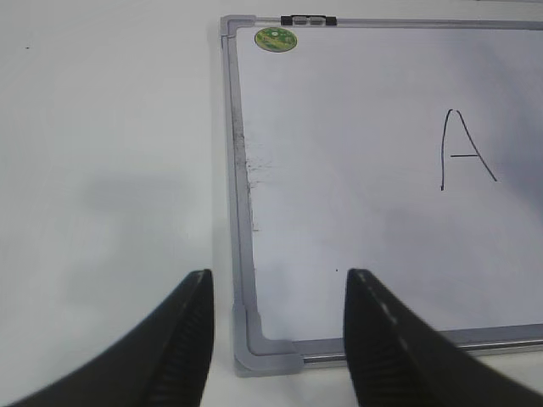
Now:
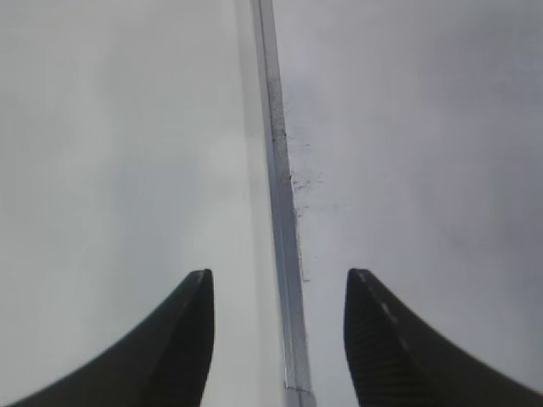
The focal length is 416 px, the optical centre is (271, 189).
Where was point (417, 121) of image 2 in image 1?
[341, 135]
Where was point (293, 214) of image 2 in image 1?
[246, 186]
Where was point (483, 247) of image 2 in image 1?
[393, 211]
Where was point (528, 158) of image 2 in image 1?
[420, 160]
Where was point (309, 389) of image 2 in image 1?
[254, 309]
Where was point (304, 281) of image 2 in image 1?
[253, 230]
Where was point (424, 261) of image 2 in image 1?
[350, 219]
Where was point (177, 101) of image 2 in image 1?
[162, 114]
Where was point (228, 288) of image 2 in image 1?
[189, 234]
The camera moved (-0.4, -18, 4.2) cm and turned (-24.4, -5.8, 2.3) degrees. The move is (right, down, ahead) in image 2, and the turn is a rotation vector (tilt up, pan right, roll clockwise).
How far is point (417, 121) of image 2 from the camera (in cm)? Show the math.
Same point in image 1: (341, 135)
Lens distortion: small
Corrected for the turn = (341, 135) rotated by (24.4, 5.8, -2.3) degrees = (395, -78)
Disparity in y = -78 − 121 = -199 px
Pixels from centre = -78 − 189 = -267 px
Depth = (focal length × move down − pixels from centre × move ahead) ÷ disparity = (416 × (-18) − (-267) × 4.2) ÷ (-199) = (-7488 − (-1121.4)) ÷ (-199) = -6366.6 ÷ (-199) = 32.0 cm
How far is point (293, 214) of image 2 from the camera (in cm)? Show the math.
Same point in image 1: (246, 186)
Lens distortion: small
Corrected for the turn = (246, 186) rotated by (24.4, 5.8, -2.3) degrees = (284, -3)
Disparity in y = -3 − 214 = -217 px
Pixels from centre = -3 − 189 = -192 px
Depth = (focal length × move down − pixels from centre × move ahead) ÷ disparity = (416 × (-18) − (-192) × 4.2) ÷ (-217) = (-7488 − (-806.4)) ÷ (-217) = -6681.6 ÷ (-217) = 30.8 cm
